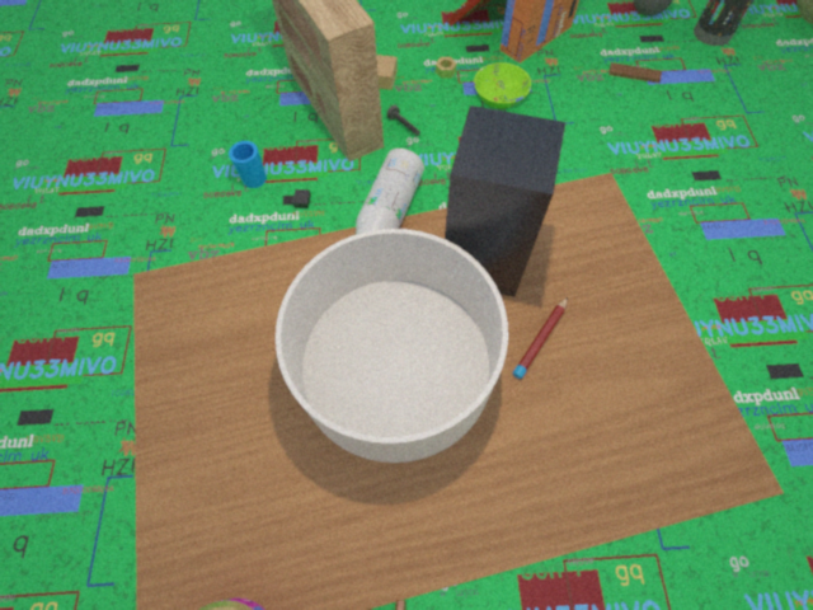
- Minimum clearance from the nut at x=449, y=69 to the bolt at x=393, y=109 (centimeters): 9.0
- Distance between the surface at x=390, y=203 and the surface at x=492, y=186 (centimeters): 17.9
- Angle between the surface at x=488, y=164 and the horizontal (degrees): 0
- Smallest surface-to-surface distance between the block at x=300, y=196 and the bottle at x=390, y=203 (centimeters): 7.4
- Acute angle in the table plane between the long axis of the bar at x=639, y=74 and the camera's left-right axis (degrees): 15
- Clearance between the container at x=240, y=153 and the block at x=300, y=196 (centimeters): 4.6
